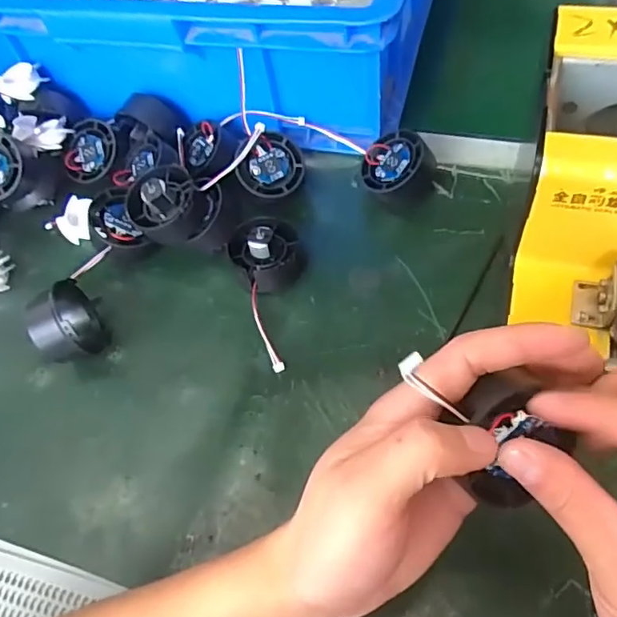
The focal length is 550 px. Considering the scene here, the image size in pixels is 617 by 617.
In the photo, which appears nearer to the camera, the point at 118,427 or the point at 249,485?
the point at 249,485

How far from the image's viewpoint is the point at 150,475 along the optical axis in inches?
13.28

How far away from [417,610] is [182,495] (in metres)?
0.15

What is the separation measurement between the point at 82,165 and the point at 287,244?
0.20 m

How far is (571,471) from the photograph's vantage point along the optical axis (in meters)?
0.19

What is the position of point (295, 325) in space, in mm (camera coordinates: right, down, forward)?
(-9, 12, 375)

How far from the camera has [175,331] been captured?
1.301 feet

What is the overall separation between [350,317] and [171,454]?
0.480ft

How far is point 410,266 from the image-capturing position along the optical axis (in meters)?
0.39

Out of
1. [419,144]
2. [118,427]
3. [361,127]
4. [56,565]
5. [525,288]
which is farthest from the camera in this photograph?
[361,127]

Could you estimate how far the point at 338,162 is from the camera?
1.501ft

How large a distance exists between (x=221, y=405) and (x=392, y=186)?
0.20 meters

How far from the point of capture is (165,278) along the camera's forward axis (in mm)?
422

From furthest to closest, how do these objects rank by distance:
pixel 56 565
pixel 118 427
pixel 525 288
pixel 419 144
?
pixel 419 144 > pixel 118 427 > pixel 56 565 > pixel 525 288

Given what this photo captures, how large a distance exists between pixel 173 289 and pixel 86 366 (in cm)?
8.2

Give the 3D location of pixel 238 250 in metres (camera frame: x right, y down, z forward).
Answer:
(-0.051, -0.042, 0.399)

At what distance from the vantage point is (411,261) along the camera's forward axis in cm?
39.7

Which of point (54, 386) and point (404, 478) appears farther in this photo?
point (54, 386)

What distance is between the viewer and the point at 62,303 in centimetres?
39.7

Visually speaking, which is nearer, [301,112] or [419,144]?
[419,144]

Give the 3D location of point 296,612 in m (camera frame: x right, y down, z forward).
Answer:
(-0.004, 0.113, 0.199)

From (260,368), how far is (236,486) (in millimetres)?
78

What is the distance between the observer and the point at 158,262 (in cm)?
42.7
